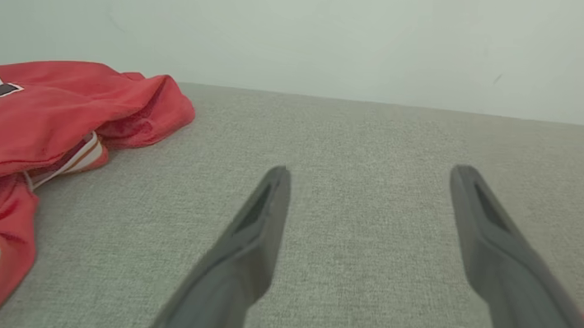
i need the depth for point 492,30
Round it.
Roughly 56 centimetres from the viewpoint.
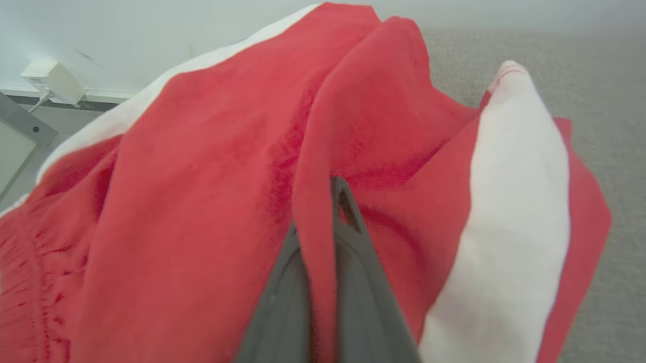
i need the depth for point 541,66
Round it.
Roughly 18 centimetres from the viewpoint.
